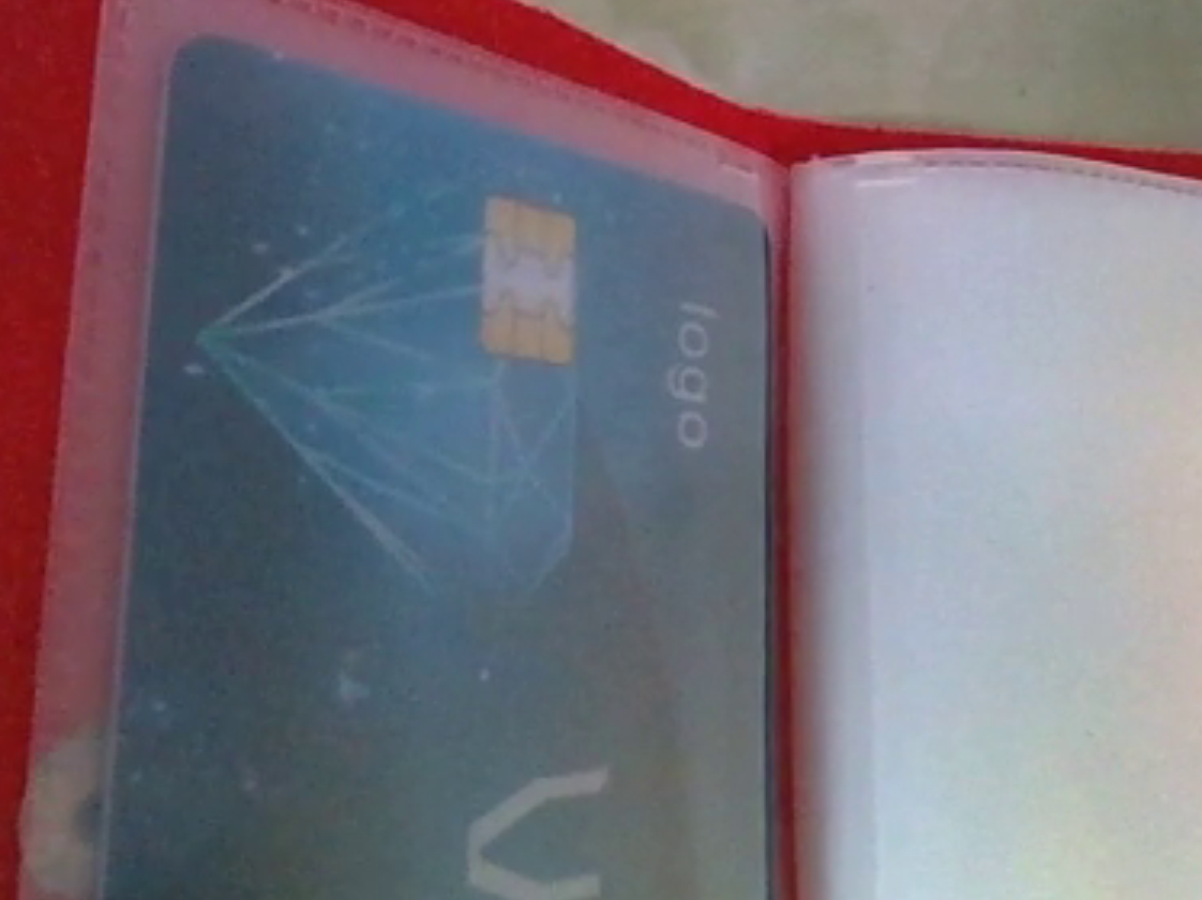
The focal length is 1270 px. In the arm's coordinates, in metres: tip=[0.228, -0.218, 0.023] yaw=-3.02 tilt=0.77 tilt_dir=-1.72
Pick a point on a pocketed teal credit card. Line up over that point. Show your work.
Pocketed teal credit card: at (441, 824)
Going straight down, the gripper lands at: (615, 734)
Gap right in the picture ≈ -0.015 m
Gap up in the picture ≈ -0.004 m
Picture right, in the arm's axes = (cos(yaw), sin(yaw)) = (cos(-3.02), sin(-3.02)) = (-0.993, -0.121)
Picture up, in the arm's axes = (-sin(yaw), cos(yaw)) = (0.121, -0.993)
Move = gap right × picture right + gap up × picture up = -0.015 × (-0.993, -0.121) + (-0.004) × (0.121, -0.993) = (0.014, 0.006) m
Goal = tip + move = (0.228, -0.218) + (0.014, 0.006) = (0.242, -0.212) m
Distance to move = √(0.014² + 0.006²) = 0.015 m
Lined up before the move (within 0.02 m)? 0.015 < 0.02, so yes
